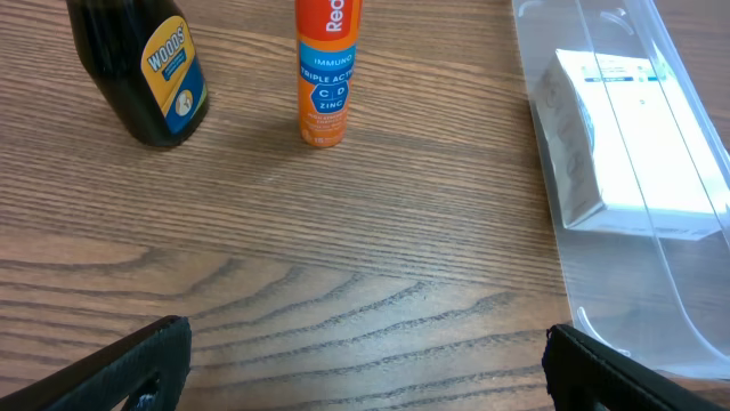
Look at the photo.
Prompt: depth of the spot at pixel 462,301
Tell me briefly.
Response: About 186mm from the camera.

Prompt: The spot at pixel 98,339 — depth? Tell me briefly.
Response: Depth: 157mm.

Prompt: Estimate the true distance between the spot at pixel 657,225 and the spot at pixel 375,246. Tell me briefly.
Response: 139mm

Prompt: Depth to the spot at pixel 541,236, please. Answer in a sentence.
Response: I'd say 210mm.

Prompt: Tell me the distance from the viewpoint to the spot at pixel 678,372. Tell me briefly.
Response: Somewhere near 184mm.

Prompt: How far does the camera sit from the spot at pixel 375,246? Answer in a sentence.
Response: It's about 194mm away.

Prompt: What's the depth of the spot at pixel 657,225 in this frame? Tell me briefly.
Response: Maybe 180mm.

Prompt: What's the range from the camera to the spot at pixel 29,140? Answer in a sentence.
Response: It's 195mm away.

